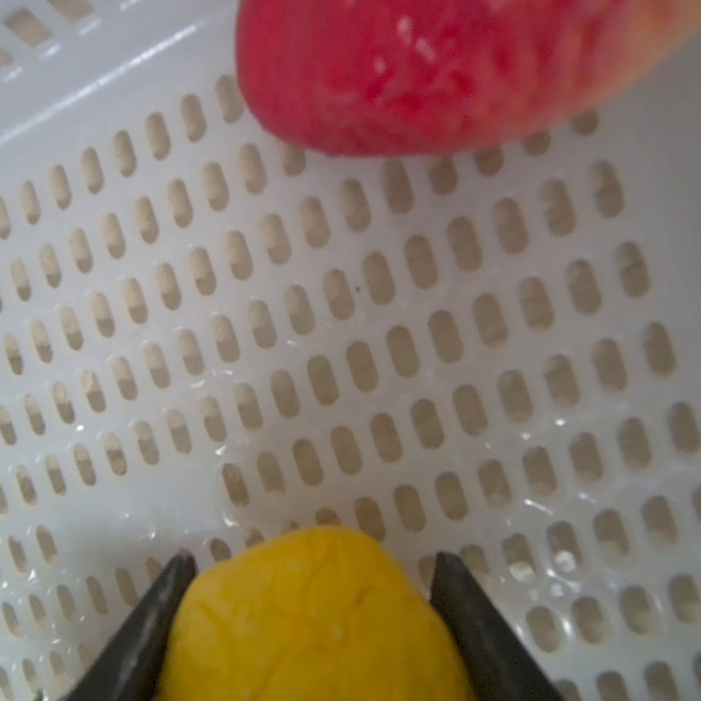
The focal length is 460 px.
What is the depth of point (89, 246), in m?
0.115
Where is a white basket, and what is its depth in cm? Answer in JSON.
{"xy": [598, 355], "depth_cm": 9.3}
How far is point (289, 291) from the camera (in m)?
0.105
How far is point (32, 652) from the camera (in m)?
0.131
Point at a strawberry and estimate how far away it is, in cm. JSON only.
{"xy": [418, 40], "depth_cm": 5.9}
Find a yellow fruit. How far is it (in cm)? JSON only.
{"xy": [310, 645], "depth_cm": 6.5}
